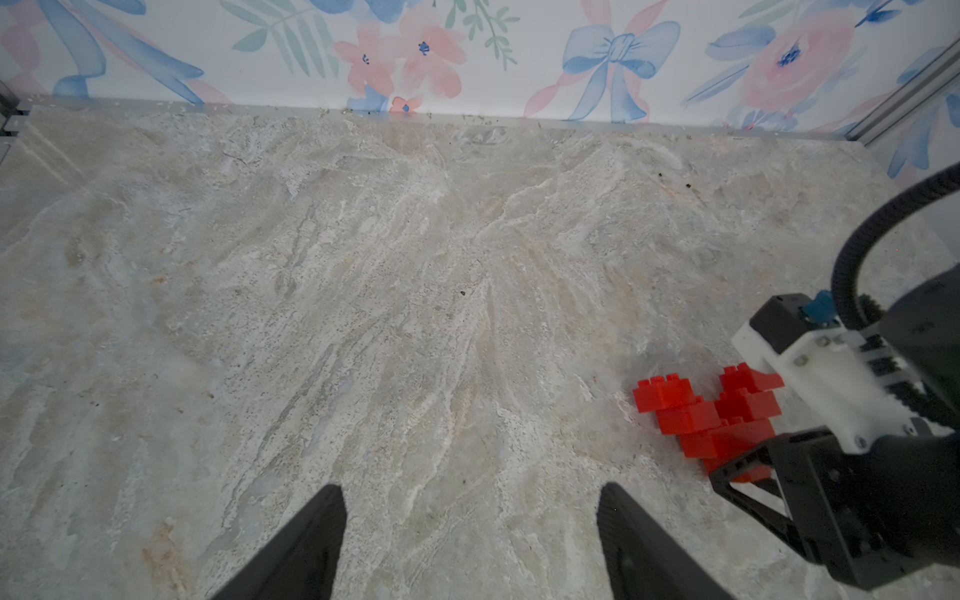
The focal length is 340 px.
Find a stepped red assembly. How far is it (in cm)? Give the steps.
Pixel: (721, 428)
Endpoints: (660, 427), (780, 409)
Size in pixels = √((780 − 660)² + (427 − 409)²) = 121 px
Real size ≈ 9.9 cm
Distance = focal length × real size / size in pixels = 340 × 9.9 / 121 = 27.8 cm
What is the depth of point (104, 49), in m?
0.335
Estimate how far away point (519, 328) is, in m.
0.318
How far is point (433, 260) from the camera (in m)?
0.334
